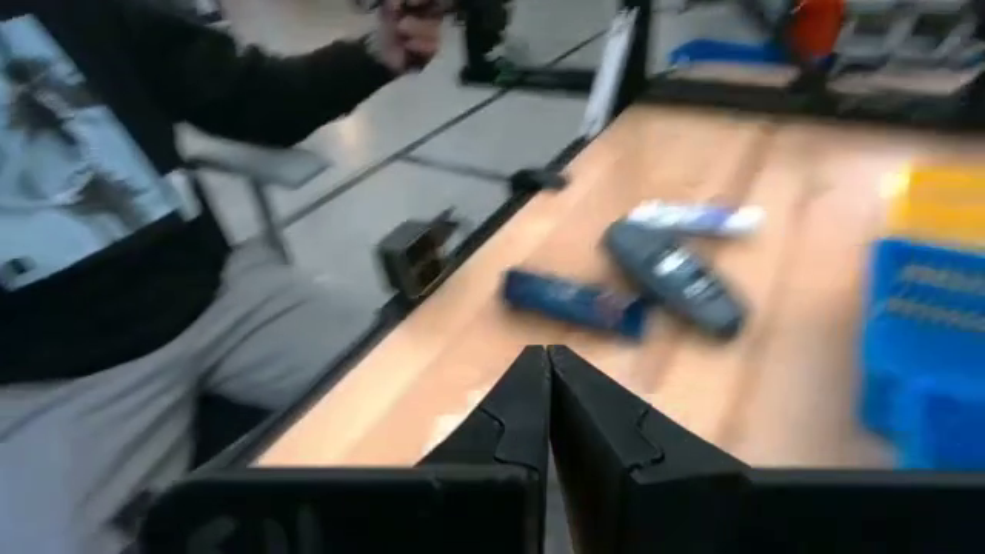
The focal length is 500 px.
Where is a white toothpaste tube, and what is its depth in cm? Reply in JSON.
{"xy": [705, 220], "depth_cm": 40.1}
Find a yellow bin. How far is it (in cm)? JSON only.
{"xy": [934, 191], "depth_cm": 35.0}
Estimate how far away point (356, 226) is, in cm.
219.0
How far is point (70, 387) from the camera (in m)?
0.574
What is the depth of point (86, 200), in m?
0.561
